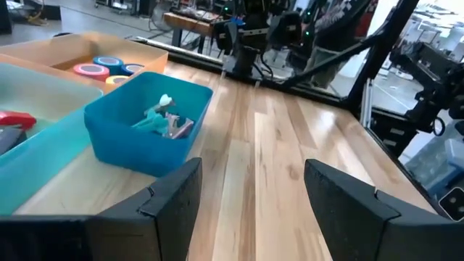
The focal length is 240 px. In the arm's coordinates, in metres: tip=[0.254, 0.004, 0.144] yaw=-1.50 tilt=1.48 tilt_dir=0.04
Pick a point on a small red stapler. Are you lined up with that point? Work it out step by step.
Small red stapler: at (13, 119)
Where the gripper would land if lowered vertically: below the image
Gap right in the image ≈ -0.262 m
Gap up in the image ≈ 0.177 m
Image right, in the arm's axes = (cos(yaw), sin(yaw)) = (cos(-1.50), sin(-1.50)) = (0.071, -0.997)
Image up, in the arm's axes = (-sin(yaw), cos(yaw)) = (0.997, 0.071)
Move = gap right · image right + gap up · image up = -0.262 · (0.071, -0.997) + 0.177 · (0.997, 0.071) = (0.158, 0.274) m
Goal = tip + move = (0.254, 0.004) + (0.158, 0.274) = (0.412, 0.278) m
Length of the move = √(0.158² + 0.274²) = 0.316 m
Lined up (within 0.02 m)? 0.316 ≥ 0.02, so no
